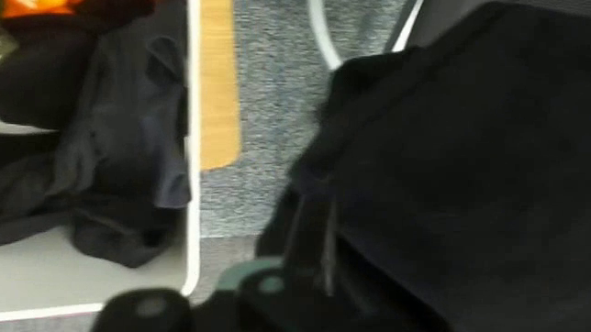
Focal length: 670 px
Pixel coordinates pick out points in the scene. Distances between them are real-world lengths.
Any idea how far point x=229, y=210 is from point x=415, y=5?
0.60 meters
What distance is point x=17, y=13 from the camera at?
0.57 meters
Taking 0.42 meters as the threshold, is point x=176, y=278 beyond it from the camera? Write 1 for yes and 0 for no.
1
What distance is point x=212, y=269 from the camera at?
1.53 meters
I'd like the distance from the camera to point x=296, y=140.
1.44 meters
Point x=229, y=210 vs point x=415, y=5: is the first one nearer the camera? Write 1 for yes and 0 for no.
0
